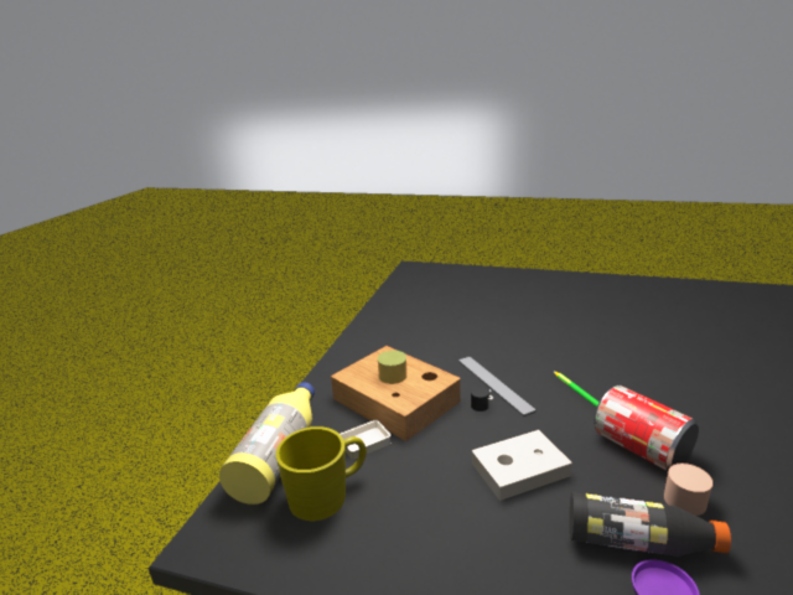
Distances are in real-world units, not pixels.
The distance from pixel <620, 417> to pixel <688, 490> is 12 centimeters.
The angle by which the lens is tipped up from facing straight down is 66 degrees.
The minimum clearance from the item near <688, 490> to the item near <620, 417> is 1 centimeter.
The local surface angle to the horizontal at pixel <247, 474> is 90 degrees.
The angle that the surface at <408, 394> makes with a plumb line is 90 degrees.
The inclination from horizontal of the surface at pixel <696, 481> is 0 degrees.
